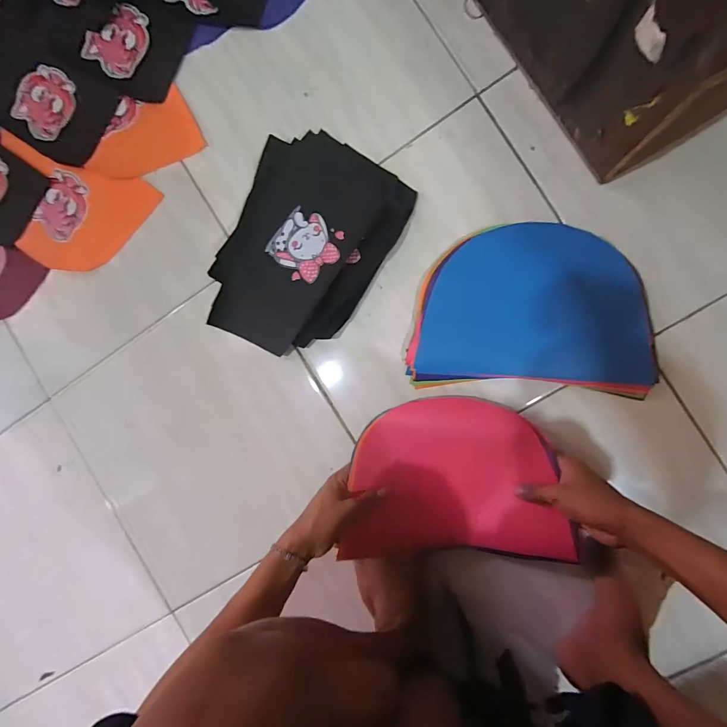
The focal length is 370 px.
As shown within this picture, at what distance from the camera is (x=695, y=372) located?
46.4 centimetres

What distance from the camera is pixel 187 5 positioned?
530mm

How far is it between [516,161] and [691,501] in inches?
19.30

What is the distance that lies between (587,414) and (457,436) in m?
0.177

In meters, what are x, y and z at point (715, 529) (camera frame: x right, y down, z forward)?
(0.446, 0.210, 0.471)

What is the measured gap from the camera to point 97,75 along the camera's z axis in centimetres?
54.9

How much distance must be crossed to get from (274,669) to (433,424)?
32.5 centimetres

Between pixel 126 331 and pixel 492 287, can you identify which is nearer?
pixel 492 287

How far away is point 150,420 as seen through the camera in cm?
58.2

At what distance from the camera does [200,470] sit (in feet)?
1.897

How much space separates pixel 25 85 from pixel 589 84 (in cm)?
78.7

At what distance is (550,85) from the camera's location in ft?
1.515

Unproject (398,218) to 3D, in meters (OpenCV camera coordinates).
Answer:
(0.049, -0.200, 0.510)

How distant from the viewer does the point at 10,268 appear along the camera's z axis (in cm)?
61.6

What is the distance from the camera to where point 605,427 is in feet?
1.609

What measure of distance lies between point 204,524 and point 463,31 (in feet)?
2.585

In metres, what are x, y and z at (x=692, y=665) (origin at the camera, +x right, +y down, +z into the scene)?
(0.421, 0.387, 0.476)

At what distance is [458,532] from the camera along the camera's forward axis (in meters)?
0.478

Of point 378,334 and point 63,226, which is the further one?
point 63,226

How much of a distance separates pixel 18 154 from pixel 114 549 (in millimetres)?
716
